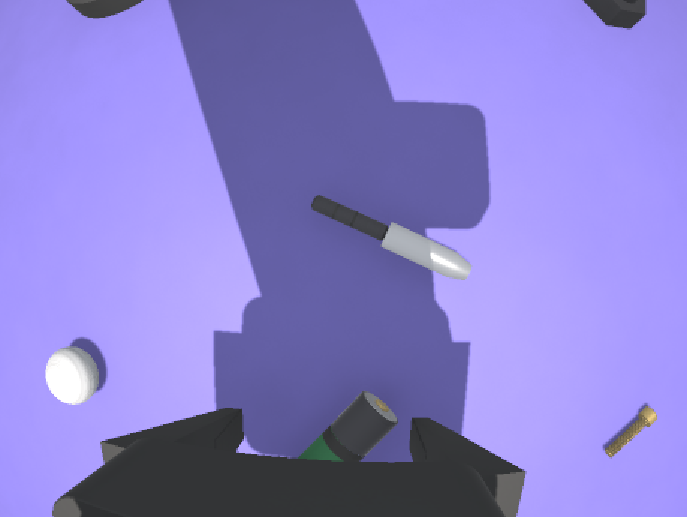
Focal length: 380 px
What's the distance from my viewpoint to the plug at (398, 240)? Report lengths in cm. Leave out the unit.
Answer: 13.7
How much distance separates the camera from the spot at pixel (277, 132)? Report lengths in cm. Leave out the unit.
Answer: 15.2
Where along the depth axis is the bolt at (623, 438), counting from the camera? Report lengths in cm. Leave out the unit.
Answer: 13.3
